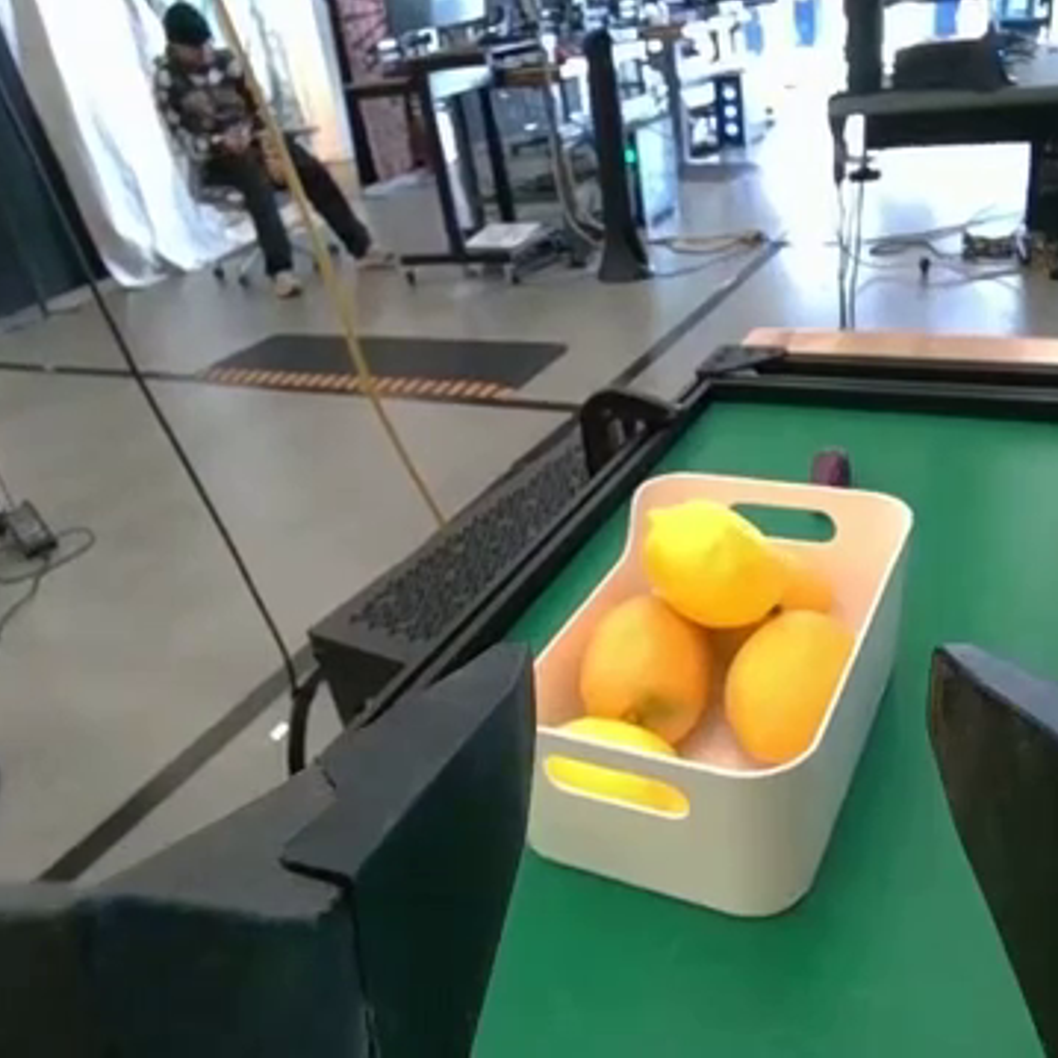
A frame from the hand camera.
Which half of the photo should I crop off to remove the yellow lemon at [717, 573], left or right?
[A] left [B] right
Answer:
B
Which side of the photo is the yellow lemon not on, right or left?
[A] right [B] left
Answer:
B
